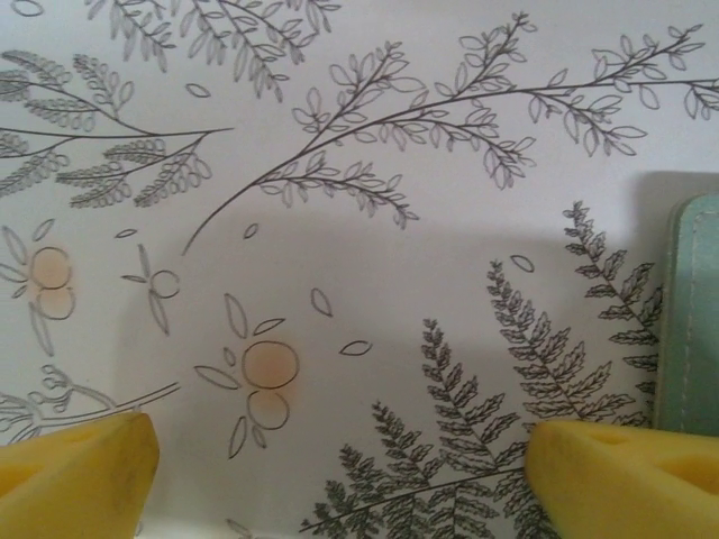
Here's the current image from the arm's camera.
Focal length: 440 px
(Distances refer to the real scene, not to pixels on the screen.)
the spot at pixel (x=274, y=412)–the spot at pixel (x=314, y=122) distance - 2.5 inches
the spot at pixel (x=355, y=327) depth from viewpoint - 3.7 inches
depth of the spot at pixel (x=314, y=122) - 3.7 inches
